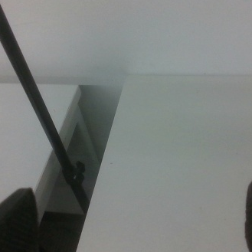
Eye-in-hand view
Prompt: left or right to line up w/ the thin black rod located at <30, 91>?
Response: left

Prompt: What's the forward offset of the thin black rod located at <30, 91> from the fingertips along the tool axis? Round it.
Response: 38 centimetres

